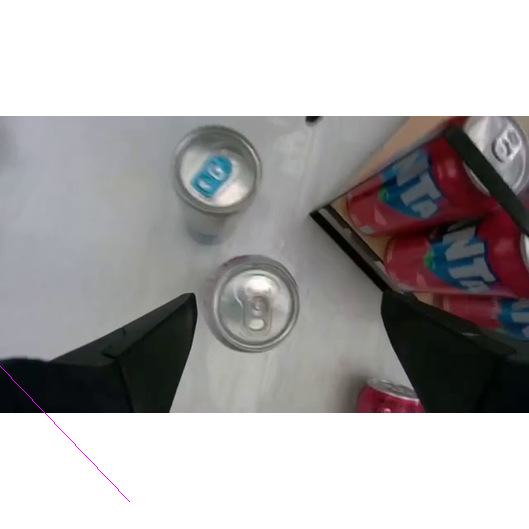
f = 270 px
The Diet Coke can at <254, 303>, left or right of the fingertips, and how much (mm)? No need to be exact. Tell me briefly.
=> Close to 17 mm left.
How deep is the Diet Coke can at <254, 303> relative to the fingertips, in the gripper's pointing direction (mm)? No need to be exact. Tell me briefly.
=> I'd say 44 mm.
